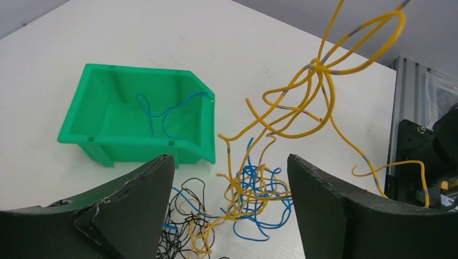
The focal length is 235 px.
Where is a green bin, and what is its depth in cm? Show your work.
Location: (81, 126)
Endpoints: (67, 112), (214, 123)
Apparent size = sqrt((214 - 67)^2 + (123 - 112)^2) = 147 px
Real size: about 18.5 cm
Depth = focal length * real size / apparent size = 235 * 18.5 / 147 = 29.6 cm
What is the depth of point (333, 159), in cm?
39.7
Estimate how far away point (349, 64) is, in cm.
53.8
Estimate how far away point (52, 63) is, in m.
0.40
